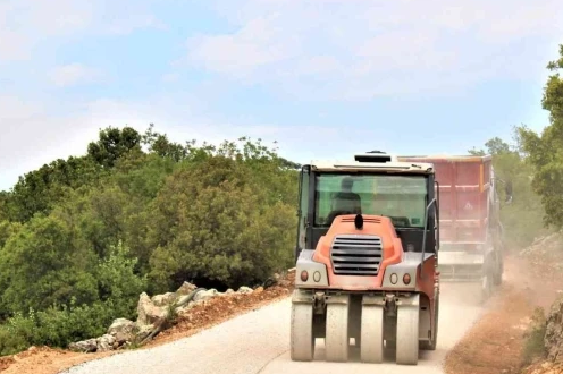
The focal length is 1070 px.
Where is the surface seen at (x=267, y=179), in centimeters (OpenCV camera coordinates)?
(-91, -47, 6914)

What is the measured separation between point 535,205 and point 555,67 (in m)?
26.9

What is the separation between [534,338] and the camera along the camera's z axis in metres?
22.3

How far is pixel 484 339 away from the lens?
2450 cm

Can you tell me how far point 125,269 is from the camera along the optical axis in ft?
172

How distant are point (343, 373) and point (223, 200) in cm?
3305

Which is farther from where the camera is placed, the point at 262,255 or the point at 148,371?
the point at 262,255

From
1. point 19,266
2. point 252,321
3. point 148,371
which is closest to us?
point 148,371

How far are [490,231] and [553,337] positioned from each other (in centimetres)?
1436

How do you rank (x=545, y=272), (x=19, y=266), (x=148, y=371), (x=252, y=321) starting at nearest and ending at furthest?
(x=148, y=371) < (x=252, y=321) < (x=545, y=272) < (x=19, y=266)

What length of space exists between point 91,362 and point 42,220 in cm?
3915

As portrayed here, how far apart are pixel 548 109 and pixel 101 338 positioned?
27.7 m

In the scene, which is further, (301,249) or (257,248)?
(257,248)

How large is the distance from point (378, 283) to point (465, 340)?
18.4 ft

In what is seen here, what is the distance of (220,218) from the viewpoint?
164 ft

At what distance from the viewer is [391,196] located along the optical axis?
788 inches

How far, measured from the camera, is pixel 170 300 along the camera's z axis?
35341 mm

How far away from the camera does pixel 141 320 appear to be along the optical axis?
1297 inches

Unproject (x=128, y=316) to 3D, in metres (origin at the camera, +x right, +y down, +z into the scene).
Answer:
(-6.86, 5.84, 48.17)

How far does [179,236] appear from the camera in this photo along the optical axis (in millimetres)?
50180

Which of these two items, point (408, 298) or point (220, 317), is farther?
point (220, 317)

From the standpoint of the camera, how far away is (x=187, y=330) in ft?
84.3

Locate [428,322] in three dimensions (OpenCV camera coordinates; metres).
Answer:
(2.72, 2.51, 19.80)
